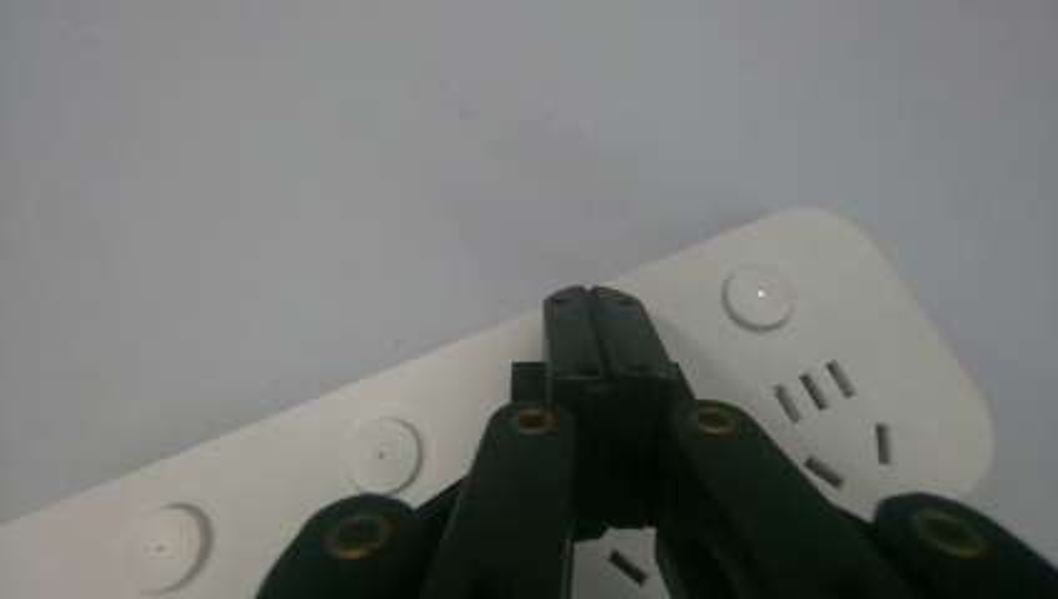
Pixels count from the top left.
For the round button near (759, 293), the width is 1.5 centimetres.
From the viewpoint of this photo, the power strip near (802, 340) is 11.2 centimetres away.
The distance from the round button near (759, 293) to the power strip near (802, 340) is 1.3 centimetres.
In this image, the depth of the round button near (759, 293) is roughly 11.5 centimetres.
